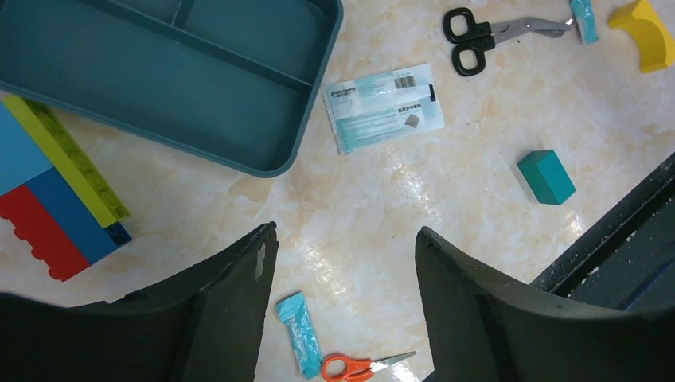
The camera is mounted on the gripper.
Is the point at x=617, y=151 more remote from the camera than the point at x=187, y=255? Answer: yes
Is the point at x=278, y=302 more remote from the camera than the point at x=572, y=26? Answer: no
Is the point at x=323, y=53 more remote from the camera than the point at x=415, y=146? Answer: no
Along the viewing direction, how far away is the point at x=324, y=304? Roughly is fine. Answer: approximately 30 centimetres
